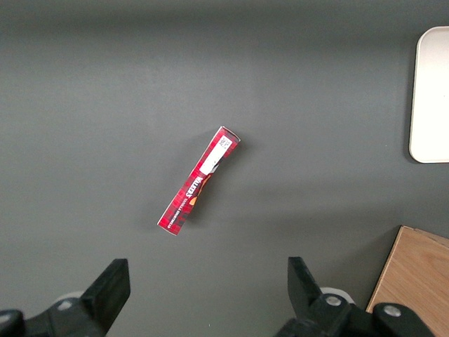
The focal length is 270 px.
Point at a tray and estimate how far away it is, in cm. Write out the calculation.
Position in the image: (429, 98)
Endpoints: (428, 30), (428, 163)
Size in pixels = 163 - 30 = 133 px
True size: about 25.6 cm
Distance = focal length * true size / size in pixels = 270 * 25.6 / 133 = 52.0 cm
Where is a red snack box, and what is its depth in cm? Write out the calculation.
Position in the image: (198, 180)
Endpoints: (165, 230), (231, 131)
Size in pixels = sqrt((231 - 165)^2 + (230 - 131)^2) = 119 px
True size: about 22.4 cm
Distance = focal length * true size / size in pixels = 270 * 22.4 / 119 = 50.8 cm
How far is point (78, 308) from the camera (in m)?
0.096
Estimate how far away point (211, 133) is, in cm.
54.3
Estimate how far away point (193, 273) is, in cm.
58.8
